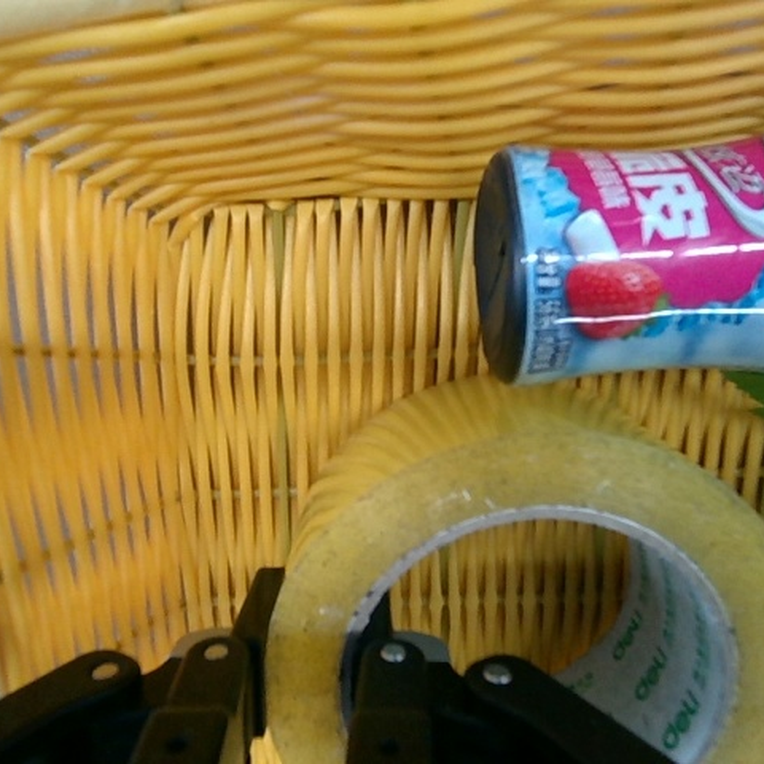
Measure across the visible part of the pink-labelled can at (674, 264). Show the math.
Physical span: about 4.0 cm
Endpoints: (670, 152), (678, 367)
Apparent span = sqrt((678 - 670)^2 + (367 - 152)^2) = 215 px
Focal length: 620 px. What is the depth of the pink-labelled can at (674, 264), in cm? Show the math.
Depth = focal length * physical span / apparent span = 620 * 4.0 / 215 = 11.5 cm
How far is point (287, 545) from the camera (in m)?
0.173
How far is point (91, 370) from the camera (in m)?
0.142
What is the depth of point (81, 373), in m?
0.139
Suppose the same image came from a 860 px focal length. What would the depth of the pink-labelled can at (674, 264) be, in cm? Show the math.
Depth = focal length * physical span / apparent span = 860 * 4.0 / 215 = 16.0 cm
